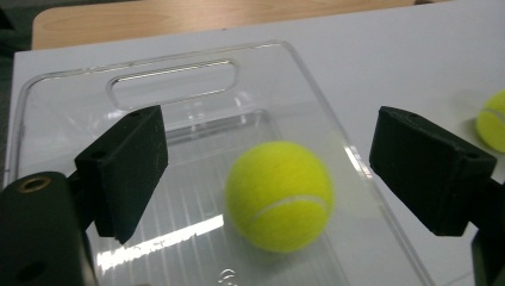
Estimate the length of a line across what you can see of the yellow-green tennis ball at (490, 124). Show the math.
True size ≈ 4.5 cm
Edges: (490, 98), (490, 147)
Apparent size = 147 − 98 = 49 px
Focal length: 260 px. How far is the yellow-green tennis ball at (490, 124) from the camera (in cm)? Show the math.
Depth = focal length × true size / apparent size = 260 × 4.5 / 49 = 23.9 cm
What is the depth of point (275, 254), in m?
0.176
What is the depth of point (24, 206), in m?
0.058
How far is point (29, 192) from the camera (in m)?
0.062
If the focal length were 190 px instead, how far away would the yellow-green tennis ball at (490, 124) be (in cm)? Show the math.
Depth = focal length × true size / apparent size = 190 × 4.5 / 49 = 17.4 cm
